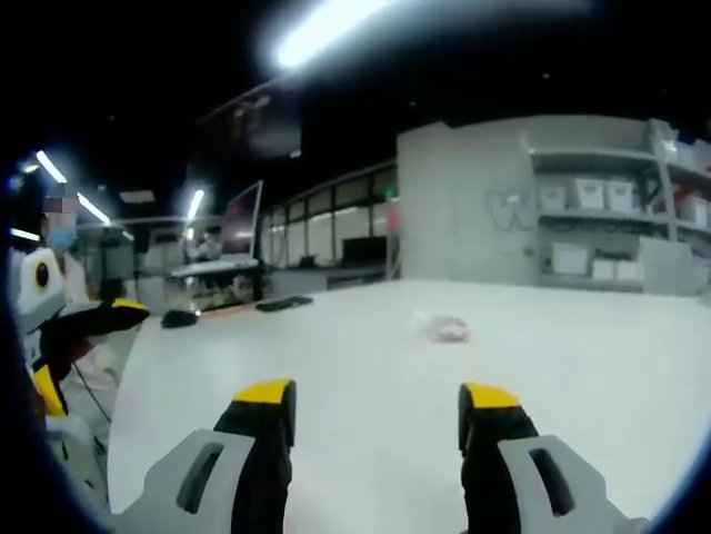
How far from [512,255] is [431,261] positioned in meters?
0.971

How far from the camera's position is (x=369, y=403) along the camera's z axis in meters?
0.201

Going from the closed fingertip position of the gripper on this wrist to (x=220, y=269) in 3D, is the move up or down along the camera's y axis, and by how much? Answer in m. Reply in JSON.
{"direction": "up", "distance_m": 0.075}

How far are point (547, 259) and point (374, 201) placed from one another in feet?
9.544

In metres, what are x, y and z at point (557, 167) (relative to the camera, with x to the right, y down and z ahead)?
(1.835, -1.076, 1.586)

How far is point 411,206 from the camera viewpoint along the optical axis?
279.0cm

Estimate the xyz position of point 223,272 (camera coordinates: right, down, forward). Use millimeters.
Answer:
(-423, -14, 584)

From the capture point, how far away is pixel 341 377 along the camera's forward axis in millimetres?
252

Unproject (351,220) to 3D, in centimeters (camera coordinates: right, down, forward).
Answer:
(-35.6, -103.3, 427.1)

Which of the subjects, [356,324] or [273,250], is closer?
[356,324]

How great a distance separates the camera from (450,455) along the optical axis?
12.3 centimetres

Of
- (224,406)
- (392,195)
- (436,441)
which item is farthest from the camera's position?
(392,195)

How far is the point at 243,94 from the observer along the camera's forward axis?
57.7cm

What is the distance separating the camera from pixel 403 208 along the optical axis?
9.308 ft

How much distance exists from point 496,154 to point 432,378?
2872 mm

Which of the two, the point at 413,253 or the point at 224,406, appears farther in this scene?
the point at 413,253

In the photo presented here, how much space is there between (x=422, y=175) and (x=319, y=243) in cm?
272.9

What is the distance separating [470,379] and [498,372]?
42mm

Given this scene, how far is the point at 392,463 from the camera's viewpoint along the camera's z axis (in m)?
0.123

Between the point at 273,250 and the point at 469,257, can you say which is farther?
the point at 273,250

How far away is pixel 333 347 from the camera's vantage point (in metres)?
0.347

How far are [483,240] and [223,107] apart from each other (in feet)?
8.620

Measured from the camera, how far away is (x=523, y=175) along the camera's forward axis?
2064 mm

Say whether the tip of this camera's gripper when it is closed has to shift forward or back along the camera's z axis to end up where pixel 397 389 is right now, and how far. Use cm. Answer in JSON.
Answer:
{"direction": "forward", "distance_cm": 9.7}

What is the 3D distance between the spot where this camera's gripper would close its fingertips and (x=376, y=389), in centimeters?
11.7

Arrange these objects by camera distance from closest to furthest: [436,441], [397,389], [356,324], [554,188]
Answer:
[436,441] → [397,389] → [356,324] → [554,188]

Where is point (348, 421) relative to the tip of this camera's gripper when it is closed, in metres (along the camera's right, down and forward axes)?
(-0.031, 0.068, 0.046)
